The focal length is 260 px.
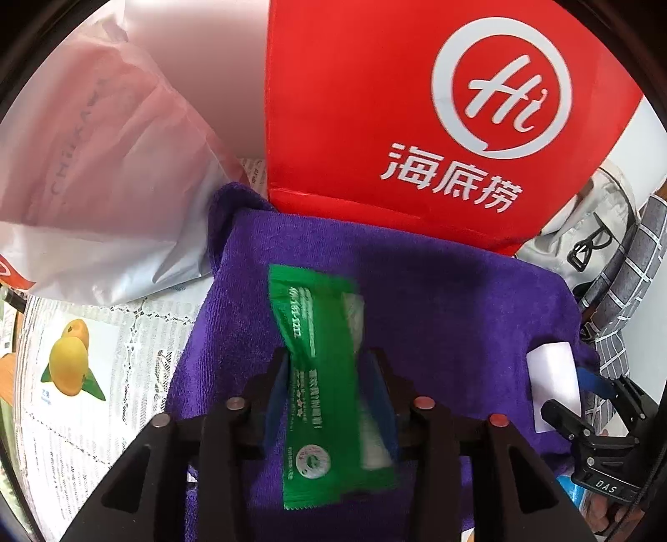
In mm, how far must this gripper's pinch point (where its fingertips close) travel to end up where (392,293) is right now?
71

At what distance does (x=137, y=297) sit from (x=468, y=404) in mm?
245

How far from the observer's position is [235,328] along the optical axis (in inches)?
5.25

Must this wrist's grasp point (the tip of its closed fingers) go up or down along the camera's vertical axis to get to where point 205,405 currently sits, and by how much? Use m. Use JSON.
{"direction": "down", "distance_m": 0.022}

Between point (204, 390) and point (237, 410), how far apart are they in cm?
5.0

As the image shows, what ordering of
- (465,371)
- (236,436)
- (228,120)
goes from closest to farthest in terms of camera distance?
(236,436)
(465,371)
(228,120)

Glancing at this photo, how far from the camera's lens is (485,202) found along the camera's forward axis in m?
0.139

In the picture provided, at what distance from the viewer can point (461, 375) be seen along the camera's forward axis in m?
0.165

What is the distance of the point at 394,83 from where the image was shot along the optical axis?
8.2cm

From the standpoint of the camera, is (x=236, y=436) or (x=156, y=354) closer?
(x=236, y=436)

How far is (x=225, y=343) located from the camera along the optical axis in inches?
4.97

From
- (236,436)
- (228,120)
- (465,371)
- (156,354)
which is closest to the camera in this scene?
(236,436)

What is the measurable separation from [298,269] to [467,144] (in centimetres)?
11.8

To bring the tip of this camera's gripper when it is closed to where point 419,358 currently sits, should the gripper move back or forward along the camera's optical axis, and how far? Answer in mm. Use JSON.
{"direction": "forward", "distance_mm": 35}

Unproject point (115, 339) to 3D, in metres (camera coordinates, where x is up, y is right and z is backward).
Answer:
(-0.036, -0.155, -0.135)

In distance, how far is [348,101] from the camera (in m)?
0.093

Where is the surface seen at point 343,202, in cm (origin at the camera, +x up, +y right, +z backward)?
(5.5, 0.9, -15.6)

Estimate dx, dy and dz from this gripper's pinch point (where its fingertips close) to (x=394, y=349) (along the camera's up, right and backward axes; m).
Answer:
(-0.005, 0.044, -0.035)

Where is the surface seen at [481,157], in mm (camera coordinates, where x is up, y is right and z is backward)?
(73, 84, -109)

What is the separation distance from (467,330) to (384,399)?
0.437 ft

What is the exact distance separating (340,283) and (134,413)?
164 mm

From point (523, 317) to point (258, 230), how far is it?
9.48 inches

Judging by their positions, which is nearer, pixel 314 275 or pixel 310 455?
pixel 310 455

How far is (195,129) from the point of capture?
0.107 metres

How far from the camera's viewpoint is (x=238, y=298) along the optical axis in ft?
0.457

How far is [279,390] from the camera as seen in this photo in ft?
0.298

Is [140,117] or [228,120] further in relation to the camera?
[228,120]
